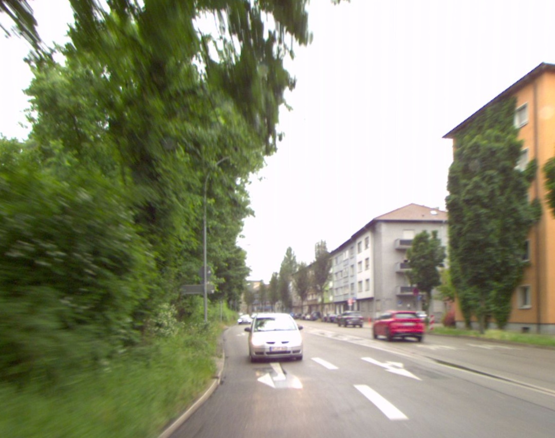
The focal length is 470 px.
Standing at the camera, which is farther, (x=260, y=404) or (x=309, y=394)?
(x=309, y=394)

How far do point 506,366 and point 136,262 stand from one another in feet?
33.6

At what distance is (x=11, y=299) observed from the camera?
7.05 meters

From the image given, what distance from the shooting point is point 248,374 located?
40.7ft

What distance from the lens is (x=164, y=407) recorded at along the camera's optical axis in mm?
6727

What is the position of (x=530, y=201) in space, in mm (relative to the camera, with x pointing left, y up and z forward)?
(-15483, 1015, 28159)

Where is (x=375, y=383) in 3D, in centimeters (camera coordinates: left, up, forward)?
(-222, -366, 982)

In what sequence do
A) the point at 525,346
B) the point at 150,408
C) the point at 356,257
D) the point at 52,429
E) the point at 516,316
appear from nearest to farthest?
the point at 52,429, the point at 150,408, the point at 525,346, the point at 516,316, the point at 356,257

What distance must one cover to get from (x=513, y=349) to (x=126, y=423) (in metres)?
17.8

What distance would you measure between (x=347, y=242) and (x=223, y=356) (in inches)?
2412

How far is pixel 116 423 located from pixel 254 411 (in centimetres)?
273

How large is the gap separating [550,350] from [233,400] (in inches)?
573

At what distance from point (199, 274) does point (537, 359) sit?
14140 millimetres

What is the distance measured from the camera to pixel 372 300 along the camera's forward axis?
64.1m

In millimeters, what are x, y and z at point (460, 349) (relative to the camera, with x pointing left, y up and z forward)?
(-7368, -5177, 17561)

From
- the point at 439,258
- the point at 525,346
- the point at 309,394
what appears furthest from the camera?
the point at 439,258

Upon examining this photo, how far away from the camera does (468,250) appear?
24.3 metres

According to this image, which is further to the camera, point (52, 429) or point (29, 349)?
point (29, 349)

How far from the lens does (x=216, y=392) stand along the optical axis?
9.50m

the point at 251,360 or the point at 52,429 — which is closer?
the point at 52,429

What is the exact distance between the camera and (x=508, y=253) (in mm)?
24116

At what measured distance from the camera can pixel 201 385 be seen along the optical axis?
8993mm

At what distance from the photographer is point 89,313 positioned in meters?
7.60
